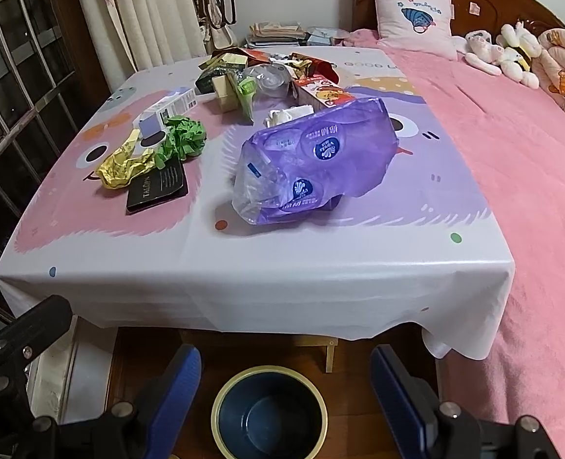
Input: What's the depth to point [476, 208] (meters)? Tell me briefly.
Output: From the viewpoint of this photo, point [476, 208] is 0.281 m away.
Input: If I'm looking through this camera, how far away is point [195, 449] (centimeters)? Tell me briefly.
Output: Relative to the camera, point [195, 449] sits at a depth of 65.3 cm.
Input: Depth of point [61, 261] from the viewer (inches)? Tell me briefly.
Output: The camera sees point [61, 261] at a depth of 11.0 in.
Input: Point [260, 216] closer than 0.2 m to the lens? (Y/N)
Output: N
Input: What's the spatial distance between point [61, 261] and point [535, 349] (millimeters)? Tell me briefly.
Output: The vector from point [61, 261] to point [535, 349] has a length of 649 mm.
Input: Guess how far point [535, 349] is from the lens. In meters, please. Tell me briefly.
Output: Point [535, 349] sits 0.294 m from the camera.
